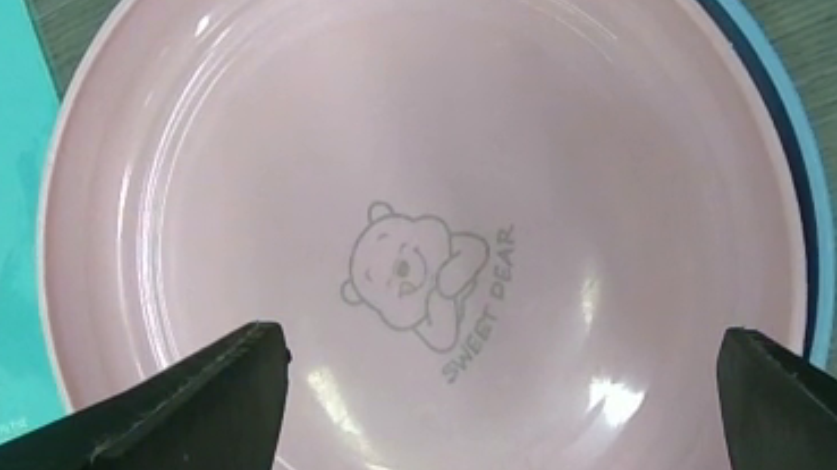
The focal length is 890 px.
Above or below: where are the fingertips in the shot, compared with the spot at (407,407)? Above.
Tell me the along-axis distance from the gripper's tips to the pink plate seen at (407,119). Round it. Roughly 9 cm.
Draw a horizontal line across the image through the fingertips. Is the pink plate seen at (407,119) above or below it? Above.
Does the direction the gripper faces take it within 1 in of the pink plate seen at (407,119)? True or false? False.
